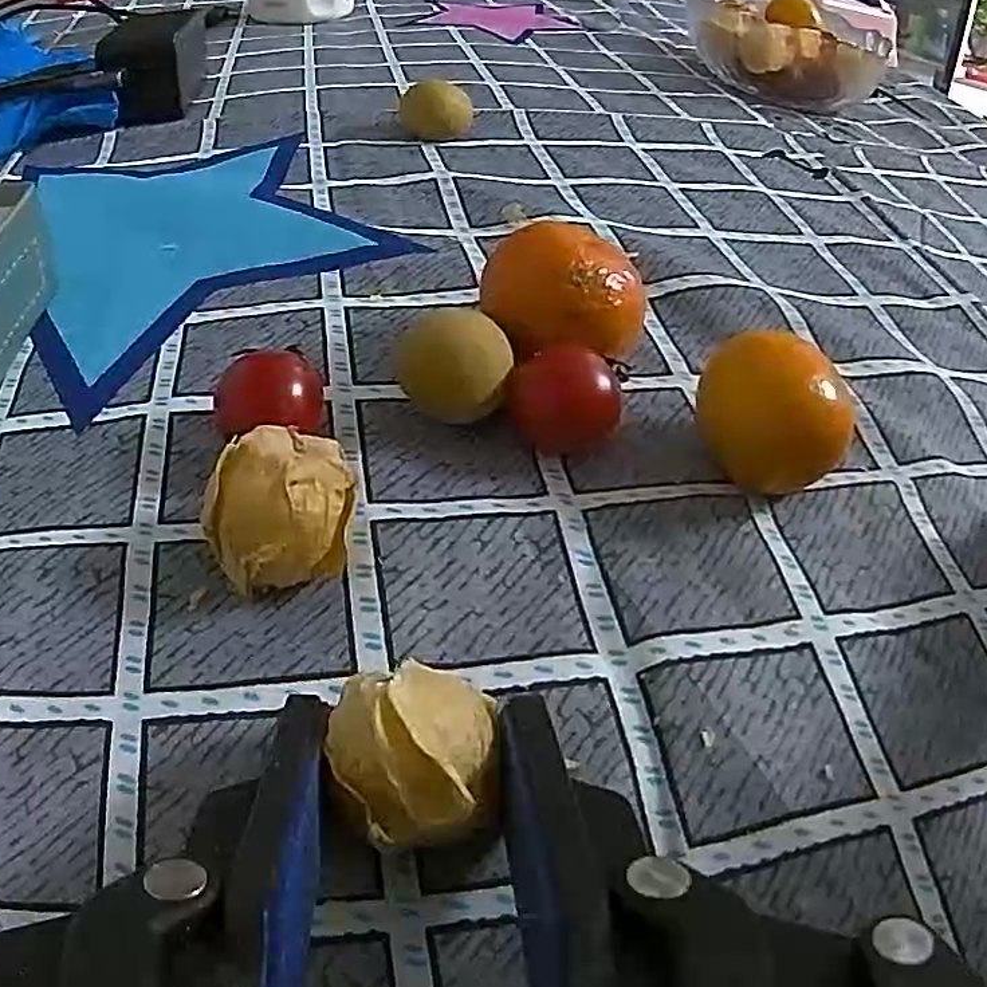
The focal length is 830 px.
**Which way, rightward or leftward in the camera's view, must the tangerine near x=561, y=282 be slid to knock into the red tomato near x=263, y=385?**
leftward

**Starting at the small yellow-green fruit near x=456, y=354 in the picture, which direction, right or left, leads horizontally to the red tomato near x=263, y=385?**
left

